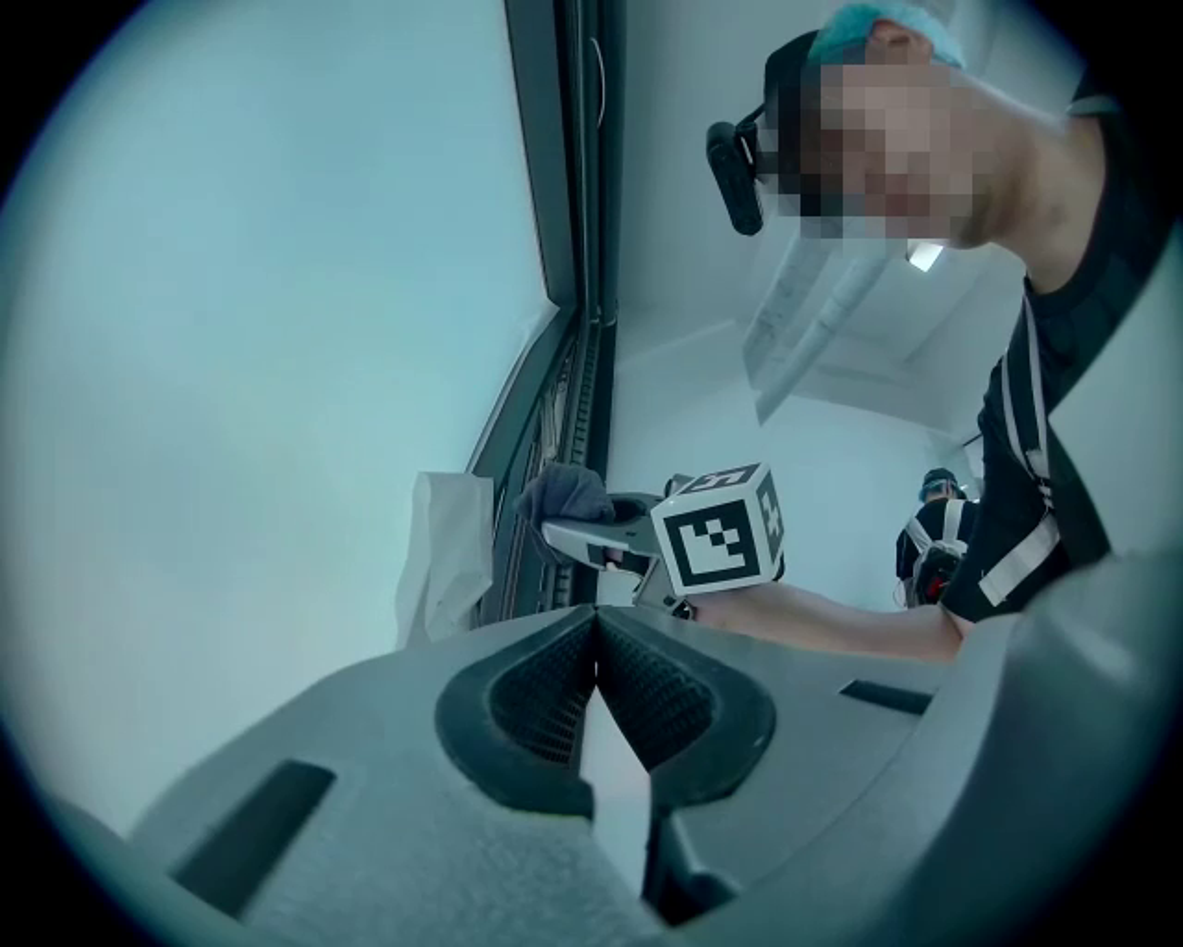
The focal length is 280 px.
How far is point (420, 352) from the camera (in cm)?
22.6
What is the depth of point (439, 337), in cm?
24.5
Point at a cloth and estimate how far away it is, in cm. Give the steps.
Pixel: (568, 491)
Edge pixels: (530, 534), (600, 476)
Span in the image = √((600 - 530)² + (534 - 476)²) = 91 px
Physical span ≈ 8.5 cm
Distance = focal length · physical span / span in the image = 280 · 8.5 / 91 = 26.2 cm
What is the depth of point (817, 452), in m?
1.565
